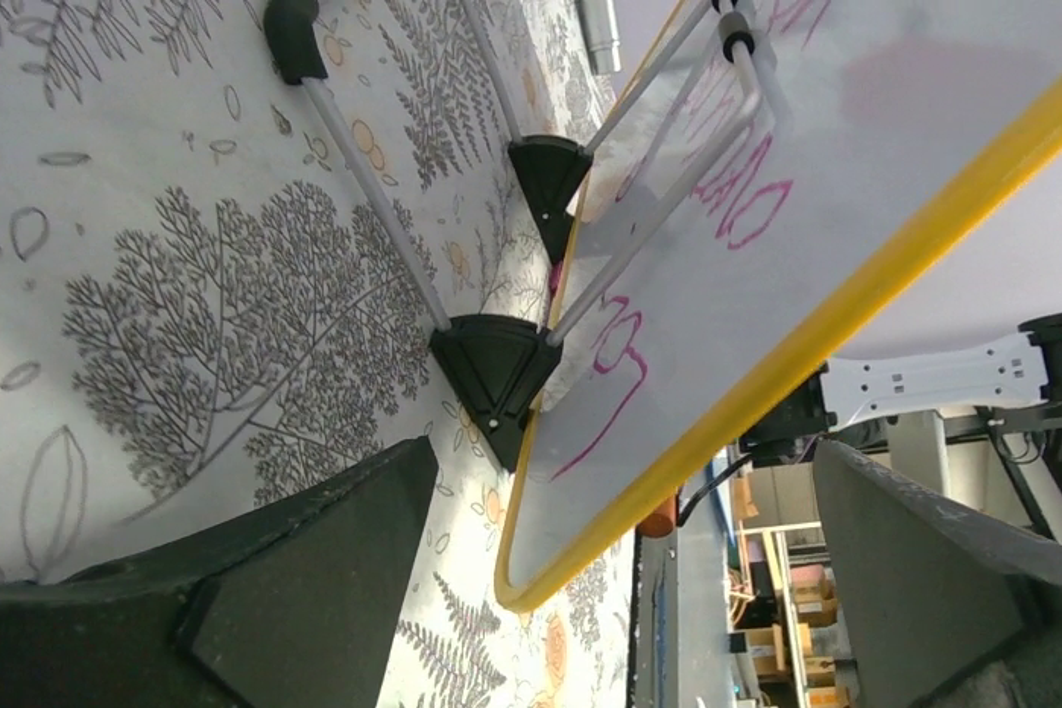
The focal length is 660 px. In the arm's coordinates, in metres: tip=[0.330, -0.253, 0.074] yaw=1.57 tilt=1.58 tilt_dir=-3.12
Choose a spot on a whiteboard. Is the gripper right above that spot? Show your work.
Whiteboard: pixel (845, 190)
Where the gripper would land: (354, 494)
Error right in the picture ≈ -0.044 m (as if seen from straight overhead; perspective puts the point's pixel right of the landing spot)
Error up in the picture ≈ 0.019 m
Picture right, in the arm's axes = (cos(yaw), sin(yaw)) = (cos(1.57), sin(1.57)) = (0.001, 1.000)
Picture up, in the arm's axes = (-sin(yaw), cos(yaw)) = (-1.000, 0.001)
Move = error right × picture right + error up × picture up = -0.044 × (0.001, 1.000) + 0.019 × (-1.000, 0.001) = (-0.019, -0.044) m
Target = tip + move = (0.330, -0.253) + (-0.019, -0.044) = (0.311, -0.297) m
Length of the move = √((-0.019)² + (-0.044)²) = 0.048 m
Lined up (within 0.02 m)? 0.048 ≥ 0.02, so no
